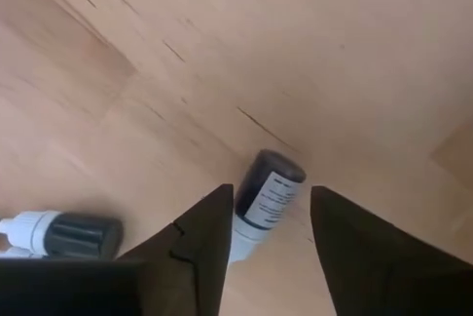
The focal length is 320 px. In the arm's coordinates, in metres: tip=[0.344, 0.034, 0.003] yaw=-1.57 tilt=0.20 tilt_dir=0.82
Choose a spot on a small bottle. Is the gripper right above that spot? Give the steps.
Small bottle: at (59, 234)
Where the gripper would land: (278, 196)
Offset right in the picture ≈ -0.083 m
Offset up in the picture ≈ -0.018 m
Picture right, in the arm's axes = (cos(yaw), sin(yaw)) = (cos(-1.57), sin(-1.57)) = (0.001, -1.000)
Picture up, in the arm's axes = (-sin(yaw), cos(yaw)) = (1.000, 0.001)
Move = offset right * picture right + offset up * picture up = -0.083 * (0.001, -1.000) + (-0.018) * (1.000, 0.001) = (-0.018, 0.083) m
Target = tip + move = (0.344, 0.034) + (-0.018, 0.083) = (0.326, 0.117) m
Distance to move = sqrt((-0.018)^2 + 0.083^2) = 0.085 m
Lined up (within 0.02 m)? 0.085 >= 0.02, so no
